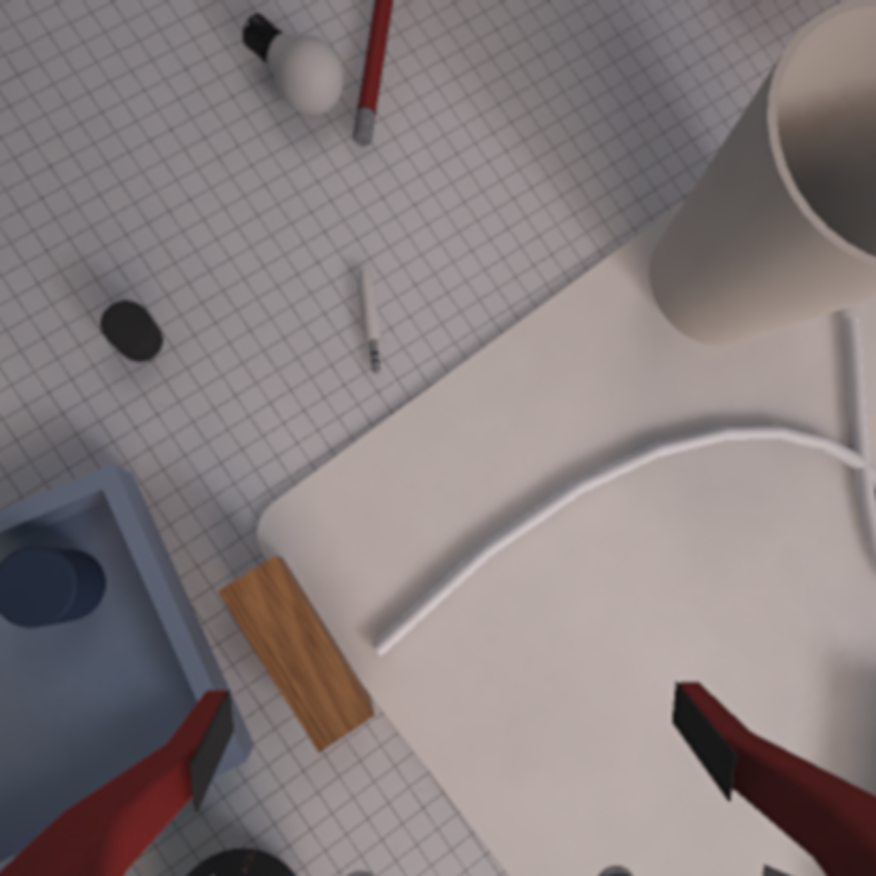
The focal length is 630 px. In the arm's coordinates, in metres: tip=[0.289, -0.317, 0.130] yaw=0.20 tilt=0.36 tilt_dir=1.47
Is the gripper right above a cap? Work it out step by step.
Cap: at (132, 330)
Going straight down, the gripper lands at: (402, 646)
Offset right in the picture ≈ -0.105 m
Offset up in the picture ≈ 0.126 m
Picture right, in the arm's axes = (cos(yaw), sin(yaw)) = (cos(0.20), sin(0.20)) = (0.980, 0.199)
Picture up, in the arm's axes = (-sin(yaw), cos(yaw)) = (-0.199, 0.980)
Move = offset right · picture right + offset up · picture up = -0.105 · (0.980, 0.199) + 0.126 · (-0.199, 0.980) = (-0.128, 0.103) m
New position = tip + move = (0.289, -0.317) + (-0.128, 0.103) = (0.161, -0.214) m
Distance to move = √((-0.128)² + 0.103²) = 0.164 m
Lined up (within 0.02 m)? 0.164 ≥ 0.02, so no
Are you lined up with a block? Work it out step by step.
Block: at (298, 651)
Going straight down, the gripper lands at: (402, 646)
Offset right in the picture ≈ -0.040 m
Offset up in the picture ≈ 0.003 m
Picture right, in the arm's axes = (cos(yaw), sin(yaw)) = (cos(0.20), sin(0.20)) = (0.980, 0.199)
Picture up, in the arm's axes = (-sin(yaw), cos(yaw)) = (-0.199, 0.980)
Move = offset right · picture right + offset up · picture up = -0.040 · (0.980, 0.199) + 0.003 · (-0.199, 0.980) = (-0.040, -0.005) m
New position = tip + move = (0.289, -0.317) + (-0.040, -0.005) = (0.249, -0.322) m
Distance to move = √((-0.040)² + (-0.005)²) = 0.040 m
Lined up (within 0.02 m)? 0.040 ≥ 0.02, so no
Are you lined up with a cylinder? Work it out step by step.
Cylinder: at (47, 585)
Going straight down, the gripper lands at: (402, 646)
Offset right in the picture ≈ -0.127 m
Offset up in the picture ≈ 0.029 m
Picture right, in the arm's axes = (cos(yaw), sin(yaw)) = (cos(0.20), sin(0.20)) = (0.980, 0.199)
Picture up, in the arm's axes = (-sin(yaw), cos(yaw)) = (-0.199, 0.980)
Move = offset right · picture right + offset up · picture up = -0.127 · (0.980, 0.199) + 0.029 · (-0.199, 0.980) = (-0.130, 0.003) m
New position = tip + move = (0.289, -0.317) + (-0.130, 0.003) = (0.159, -0.314) m
Distance to move = √((-0.130)² + 0.003²) = 0.130 m
Lined up (within 0.02 m)? 0.130 ≥ 0.02, so no
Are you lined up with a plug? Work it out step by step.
Plug: at (371, 317)
Going straight down, the gripper lands at: (402, 646)
Offset right in the picture ≈ -0.012 m
Offset up in the picture ≈ 0.138 m
Picture right, in the arm's axes = (cos(yaw), sin(yaw)) = (cos(0.20), sin(0.20)) = (0.980, 0.199)
Picture up, in the arm's axes = (-sin(yaw), cos(yaw)) = (-0.199, 0.980)
Move = offset right · picture right + offset up · picture up = -0.012 · (0.980, 0.199) + 0.138 · (-0.199, 0.980) = (-0.039, 0.133) m
New position = tip + move = (0.289, -0.317) + (-0.039, 0.133) = (0.250, -0.184) m
Distance to move = √((-0.039)² + 0.133²) = 0.139 m
Lined up (within 0.02 m)? 0.139 ≥ 0.02, so no
